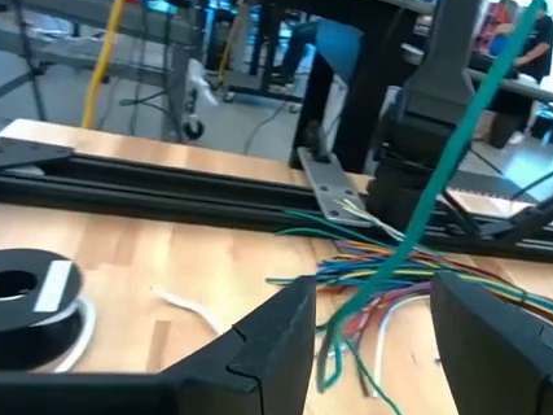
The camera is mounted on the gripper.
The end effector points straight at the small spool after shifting 17 centimetres left and 6 centimetres down.
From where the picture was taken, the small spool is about 21 centimetres away.
